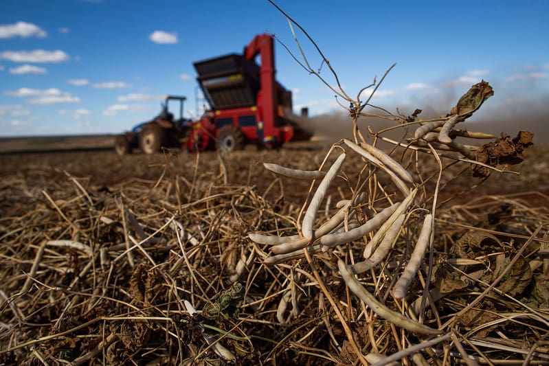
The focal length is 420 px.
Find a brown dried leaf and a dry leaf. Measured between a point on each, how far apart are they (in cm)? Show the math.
Brown dried leaf: pixel (501, 152), depth ≈ 39.7 cm
Dry leaf: pixel (472, 100), depth ≈ 40.4 cm
Difference across the image ≈ 5.7 cm
Depth difference = 40.4 − 39.7 = 0.7 cm
Total distance = √(difference across the image² + depth difference²) = √(5.7² + 0.7²) = 5.7 cm
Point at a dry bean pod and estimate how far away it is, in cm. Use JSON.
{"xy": [380, 306], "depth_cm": 32.1}
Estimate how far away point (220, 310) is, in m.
0.467
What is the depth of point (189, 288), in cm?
57.8
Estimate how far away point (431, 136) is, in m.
0.417
